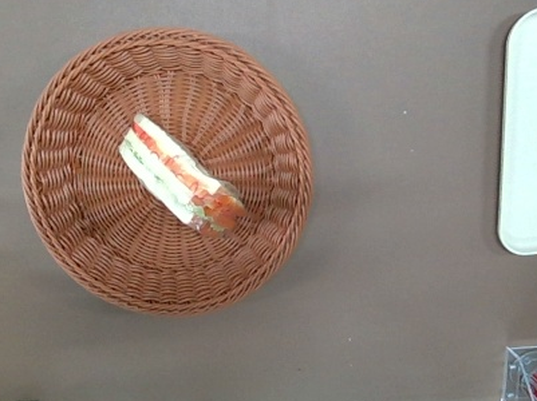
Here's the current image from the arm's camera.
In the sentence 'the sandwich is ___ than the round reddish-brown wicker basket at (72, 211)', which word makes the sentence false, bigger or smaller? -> bigger
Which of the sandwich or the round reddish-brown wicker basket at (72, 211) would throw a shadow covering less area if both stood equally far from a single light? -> the sandwich
